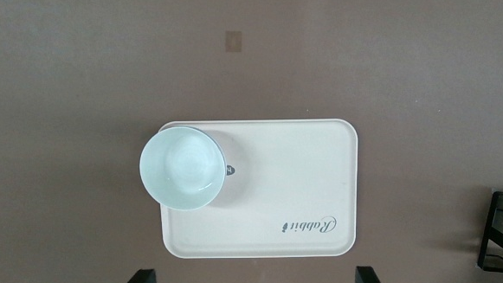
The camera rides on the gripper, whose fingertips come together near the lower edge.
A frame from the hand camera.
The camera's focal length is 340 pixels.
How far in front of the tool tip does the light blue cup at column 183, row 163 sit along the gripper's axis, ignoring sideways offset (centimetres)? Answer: 34.2 cm
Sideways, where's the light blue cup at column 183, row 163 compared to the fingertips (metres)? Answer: left 0.134 m
